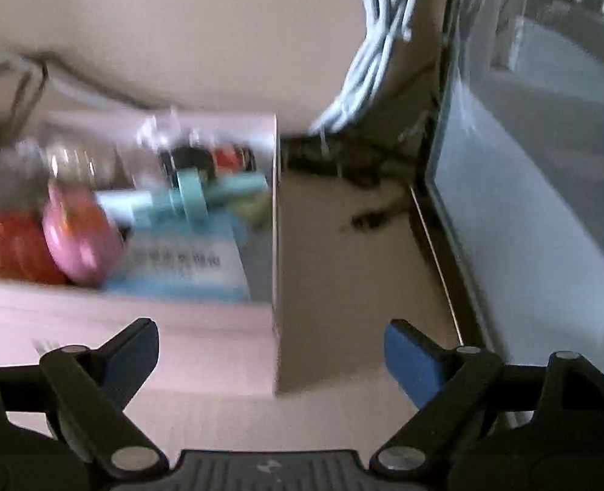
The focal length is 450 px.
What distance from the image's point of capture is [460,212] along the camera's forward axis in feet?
0.905

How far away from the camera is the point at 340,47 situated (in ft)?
1.192

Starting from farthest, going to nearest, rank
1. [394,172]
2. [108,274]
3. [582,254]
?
[394,172] → [108,274] → [582,254]

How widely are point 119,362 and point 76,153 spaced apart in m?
0.238

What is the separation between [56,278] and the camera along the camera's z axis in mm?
208

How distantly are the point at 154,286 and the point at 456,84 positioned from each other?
232mm

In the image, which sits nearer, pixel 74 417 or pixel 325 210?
pixel 74 417

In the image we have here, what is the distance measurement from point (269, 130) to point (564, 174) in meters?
0.221

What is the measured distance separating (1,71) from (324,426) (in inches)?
17.11

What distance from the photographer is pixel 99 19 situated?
13.39 inches

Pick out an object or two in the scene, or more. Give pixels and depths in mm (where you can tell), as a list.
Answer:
- coiled white cable (378,34)
- light blue packet (184,270): 226 mm
- glass-sided case (566,173)

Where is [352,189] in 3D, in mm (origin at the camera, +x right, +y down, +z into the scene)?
(45, -49, 392)

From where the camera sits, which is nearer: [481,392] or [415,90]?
[481,392]

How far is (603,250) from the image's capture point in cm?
13.7

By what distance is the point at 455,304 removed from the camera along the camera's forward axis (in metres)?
0.251

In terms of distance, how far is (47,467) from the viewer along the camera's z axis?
49 millimetres

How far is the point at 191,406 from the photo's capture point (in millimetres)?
221

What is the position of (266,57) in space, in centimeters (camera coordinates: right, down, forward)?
(-3.0, -16.3, 37.0)
